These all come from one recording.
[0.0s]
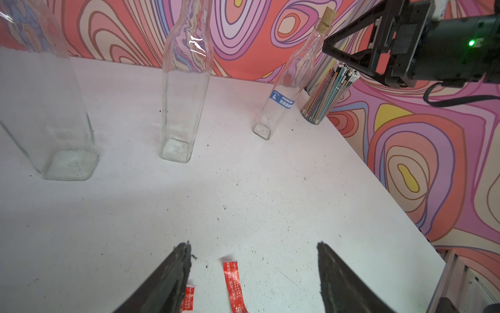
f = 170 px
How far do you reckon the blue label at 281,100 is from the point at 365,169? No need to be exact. 41 centimeters
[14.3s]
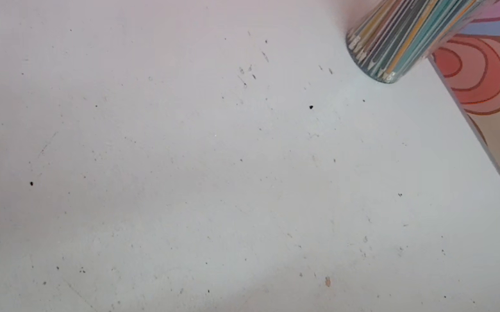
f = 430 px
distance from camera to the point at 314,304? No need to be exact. 36 centimeters
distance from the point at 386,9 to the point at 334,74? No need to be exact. 9 centimeters
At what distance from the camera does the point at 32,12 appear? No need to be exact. 35 centimeters
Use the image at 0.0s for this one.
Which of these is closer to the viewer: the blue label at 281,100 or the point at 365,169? The blue label at 281,100
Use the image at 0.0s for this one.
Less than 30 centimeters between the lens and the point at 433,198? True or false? False
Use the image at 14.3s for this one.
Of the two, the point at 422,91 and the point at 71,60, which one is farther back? The point at 422,91
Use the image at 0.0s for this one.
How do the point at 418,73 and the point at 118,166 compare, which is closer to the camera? The point at 418,73
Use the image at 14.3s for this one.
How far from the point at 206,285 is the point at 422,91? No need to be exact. 39 centimeters
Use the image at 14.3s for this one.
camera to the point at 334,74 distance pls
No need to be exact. 51 centimeters
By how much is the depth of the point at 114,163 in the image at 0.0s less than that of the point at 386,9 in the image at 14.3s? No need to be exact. 22 centimeters
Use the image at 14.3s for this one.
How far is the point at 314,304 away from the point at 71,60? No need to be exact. 28 centimeters
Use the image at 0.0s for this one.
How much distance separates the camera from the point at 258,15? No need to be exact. 52 centimeters
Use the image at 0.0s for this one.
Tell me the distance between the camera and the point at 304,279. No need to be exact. 29 centimeters
